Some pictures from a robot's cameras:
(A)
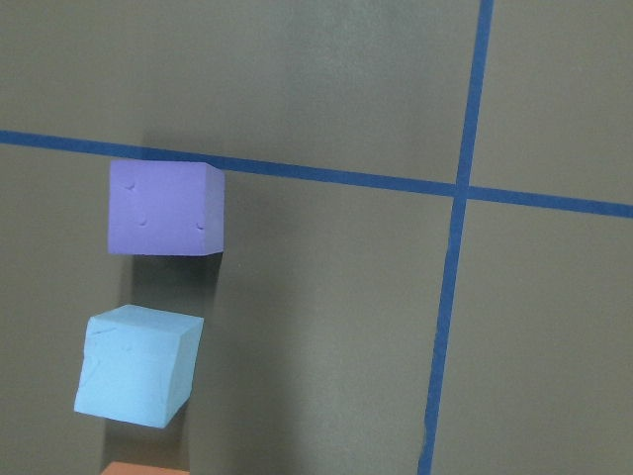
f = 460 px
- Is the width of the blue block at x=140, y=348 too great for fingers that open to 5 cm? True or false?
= True.
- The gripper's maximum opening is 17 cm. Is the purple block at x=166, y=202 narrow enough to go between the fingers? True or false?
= True.
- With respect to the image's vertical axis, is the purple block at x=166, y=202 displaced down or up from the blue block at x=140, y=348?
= up
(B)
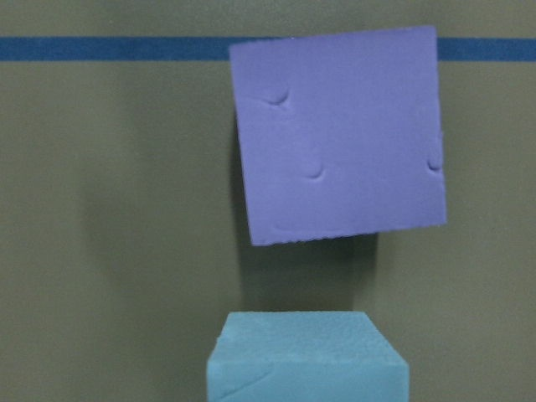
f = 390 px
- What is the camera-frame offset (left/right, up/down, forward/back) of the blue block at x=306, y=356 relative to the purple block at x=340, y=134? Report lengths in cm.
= left 1.0, down 6.6 and back 0.1
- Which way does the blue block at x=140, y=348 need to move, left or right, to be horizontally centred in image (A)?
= right
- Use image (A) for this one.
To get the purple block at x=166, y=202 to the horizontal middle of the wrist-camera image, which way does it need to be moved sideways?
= right
